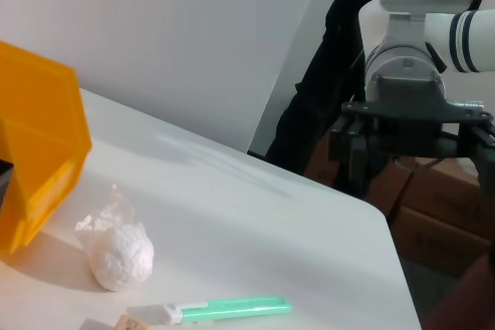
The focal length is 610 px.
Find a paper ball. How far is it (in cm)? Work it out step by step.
Pixel: (119, 250)
Edges: (86, 254), (143, 226)
Size in pixels = sqrt((143 - 86)^2 + (254 - 226)^2) = 64 px
Physical size: about 4.6 cm
Distance from the camera = focal length * physical size / size in pixels = 610 * 4.6 / 64 = 43.8 cm
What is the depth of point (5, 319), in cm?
39.2
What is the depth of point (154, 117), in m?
0.839
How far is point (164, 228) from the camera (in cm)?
57.1
